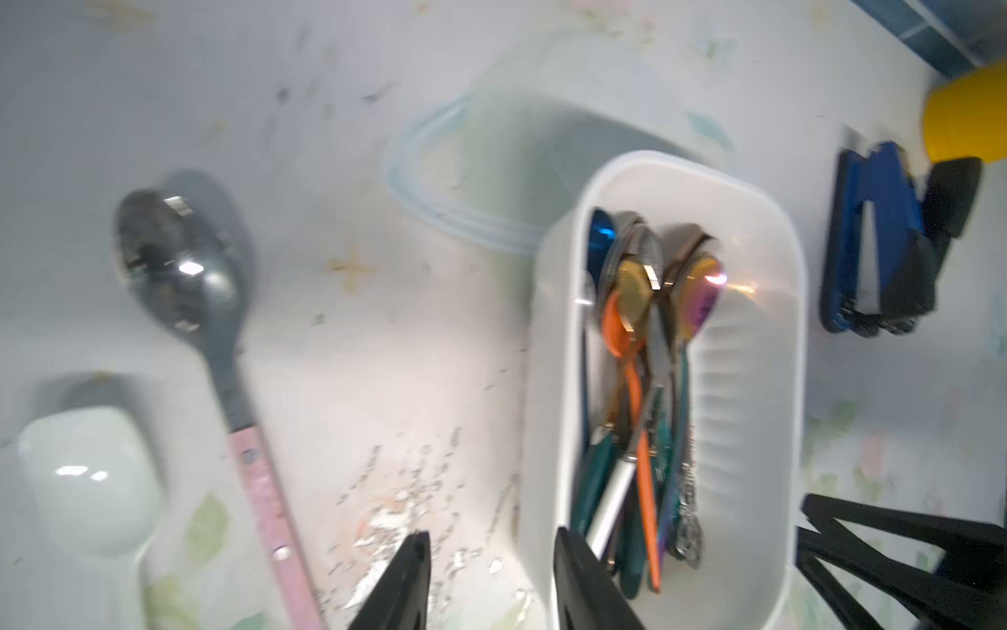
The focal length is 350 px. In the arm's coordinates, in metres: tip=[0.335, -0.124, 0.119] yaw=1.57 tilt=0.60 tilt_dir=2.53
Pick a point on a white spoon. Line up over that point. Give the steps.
White spoon: pixel (92, 480)
Going straight down, the gripper lands at: (422, 431)
Error right in the picture ≈ -0.134 m
Error up in the picture ≈ -0.003 m
Picture right, in the arm's axes = (cos(yaw), sin(yaw)) = (cos(1.57), sin(1.57)) = (0.001, 1.000)
Picture up, in the arm's axes = (-sin(yaw), cos(yaw)) = (-1.000, 0.001)
Move = error right × picture right + error up × picture up = -0.134 × (0.001, 1.000) + (-0.003) × (-1.000, 0.001) = (0.003, -0.134) m
Target = tip + move = (0.335, -0.124) + (0.003, -0.134) = (0.338, -0.258) m
Length of the move = √(0.003² + (-0.134)²) = 0.134 m
Lined up before the move (within 0.02 m)? 0.134 ≥ 0.02, so no
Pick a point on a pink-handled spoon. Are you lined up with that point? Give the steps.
Pink-handled spoon: pixel (228, 381)
Going straight down, the gripper lands at: (422, 431)
Error right in the picture ≈ -0.090 m
Error up in the picture ≈ 0.031 m
Picture right, in the arm's axes = (cos(yaw), sin(yaw)) = (cos(1.57), sin(1.57)) = (0.001, 1.000)
Picture up, in the arm's axes = (-sin(yaw), cos(yaw)) = (-1.000, 0.001)
Move = error right × picture right + error up × picture up = -0.090 × (0.001, 1.000) + 0.031 × (-1.000, 0.001) = (-0.031, -0.090) m
Target = tip + move = (0.335, -0.124) + (-0.031, -0.090) = (0.304, -0.214) m
Length of the move = √((-0.031)² + (-0.090)²) = 0.095 m
Lined up (within 0.02 m)? 0.095 ≥ 0.02, so no
